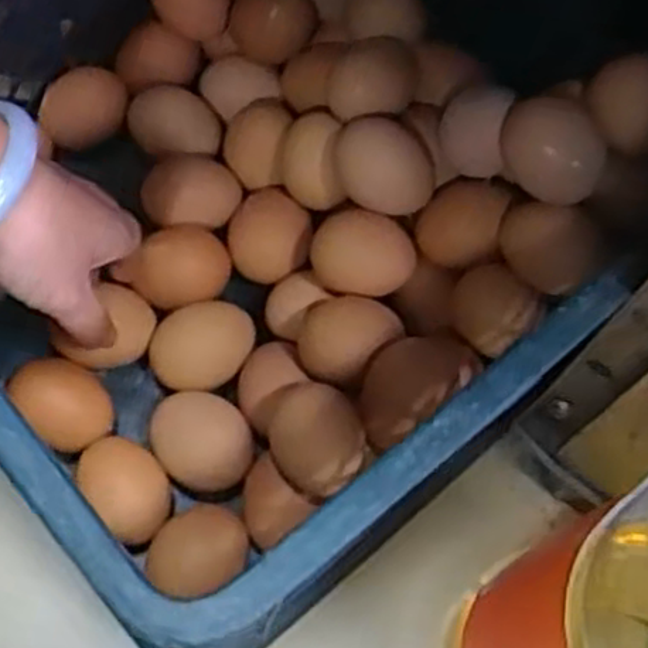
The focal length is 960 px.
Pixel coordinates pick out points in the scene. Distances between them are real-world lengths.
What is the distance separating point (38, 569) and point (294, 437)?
0.489 ft

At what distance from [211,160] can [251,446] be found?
0.162 m

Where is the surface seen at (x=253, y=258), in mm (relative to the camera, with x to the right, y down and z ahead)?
(-37, -34, 501)

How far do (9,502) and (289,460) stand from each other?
15.5 cm

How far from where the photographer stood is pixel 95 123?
528mm

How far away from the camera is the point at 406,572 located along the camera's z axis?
1.585 feet

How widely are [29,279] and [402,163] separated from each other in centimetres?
19.6

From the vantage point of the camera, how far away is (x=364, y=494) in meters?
0.308

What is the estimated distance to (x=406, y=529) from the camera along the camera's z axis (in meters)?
0.491

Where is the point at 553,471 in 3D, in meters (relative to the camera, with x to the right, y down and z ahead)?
(0.111, 0.072, 0.477)

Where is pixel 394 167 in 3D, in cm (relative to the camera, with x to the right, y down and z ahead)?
(3.4, -7.6, 47.0)

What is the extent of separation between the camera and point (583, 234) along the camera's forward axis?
0.431 m

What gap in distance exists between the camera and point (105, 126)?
0.530 metres

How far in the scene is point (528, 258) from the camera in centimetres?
44.4

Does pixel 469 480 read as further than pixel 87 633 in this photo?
Yes

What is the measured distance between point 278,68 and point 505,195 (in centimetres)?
15.6

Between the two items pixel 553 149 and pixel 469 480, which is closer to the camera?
pixel 553 149

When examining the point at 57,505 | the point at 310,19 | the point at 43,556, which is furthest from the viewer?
the point at 310,19

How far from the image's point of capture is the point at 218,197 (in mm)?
512

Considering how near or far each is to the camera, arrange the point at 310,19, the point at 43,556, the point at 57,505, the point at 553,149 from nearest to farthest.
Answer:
the point at 57,505 → the point at 553,149 → the point at 43,556 → the point at 310,19

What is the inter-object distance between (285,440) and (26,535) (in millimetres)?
148

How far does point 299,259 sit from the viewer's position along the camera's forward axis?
500 mm
